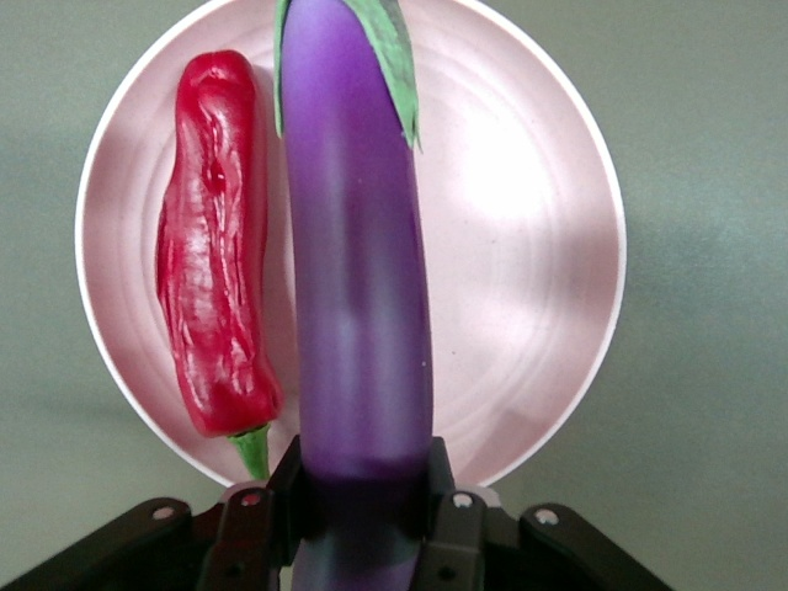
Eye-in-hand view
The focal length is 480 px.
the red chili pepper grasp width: 3.6 cm
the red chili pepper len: 13.1 cm
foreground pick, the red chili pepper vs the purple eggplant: the purple eggplant
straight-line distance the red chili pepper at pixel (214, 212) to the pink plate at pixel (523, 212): 11.3 cm
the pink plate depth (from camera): 18.4 cm
